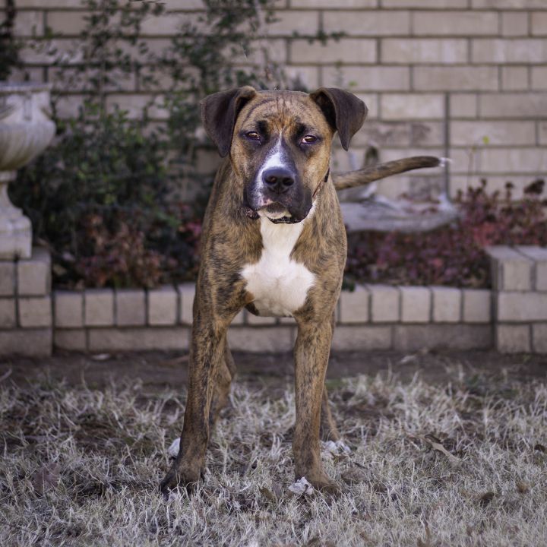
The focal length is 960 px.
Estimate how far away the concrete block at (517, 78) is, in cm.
720.7
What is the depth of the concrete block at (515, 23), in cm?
717.2
